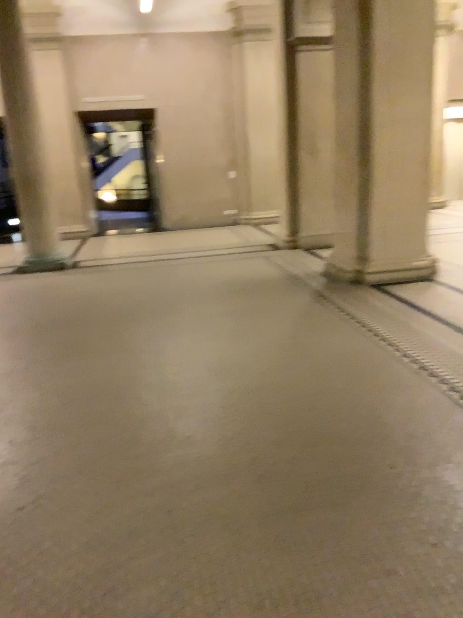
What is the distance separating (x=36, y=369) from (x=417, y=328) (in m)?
3.17

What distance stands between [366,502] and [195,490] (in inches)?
31.0

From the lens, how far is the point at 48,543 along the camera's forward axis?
215 centimetres

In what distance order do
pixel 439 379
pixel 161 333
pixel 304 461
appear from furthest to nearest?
pixel 161 333 → pixel 439 379 → pixel 304 461

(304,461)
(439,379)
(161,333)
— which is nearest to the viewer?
(304,461)

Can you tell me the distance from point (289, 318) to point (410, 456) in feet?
7.89

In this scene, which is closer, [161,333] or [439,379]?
[439,379]

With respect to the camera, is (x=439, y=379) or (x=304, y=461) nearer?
(x=304, y=461)

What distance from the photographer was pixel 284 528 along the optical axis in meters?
2.16

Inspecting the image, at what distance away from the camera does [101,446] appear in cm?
286

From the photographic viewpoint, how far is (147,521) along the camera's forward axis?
7.38 ft

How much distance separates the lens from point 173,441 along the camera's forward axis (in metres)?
2.88

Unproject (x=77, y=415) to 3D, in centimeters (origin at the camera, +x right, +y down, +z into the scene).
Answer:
(-96, 71, 325)

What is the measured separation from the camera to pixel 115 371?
391cm

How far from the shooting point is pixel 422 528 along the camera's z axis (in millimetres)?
2125

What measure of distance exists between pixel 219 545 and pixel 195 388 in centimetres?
153

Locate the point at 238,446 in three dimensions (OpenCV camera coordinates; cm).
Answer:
(5, 78, 280)

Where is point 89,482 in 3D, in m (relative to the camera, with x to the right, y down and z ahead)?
(-0.70, 0.89, 2.54)

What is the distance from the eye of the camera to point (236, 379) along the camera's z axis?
368 cm

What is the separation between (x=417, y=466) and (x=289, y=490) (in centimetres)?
66

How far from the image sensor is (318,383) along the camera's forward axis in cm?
352

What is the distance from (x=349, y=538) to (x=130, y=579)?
87cm
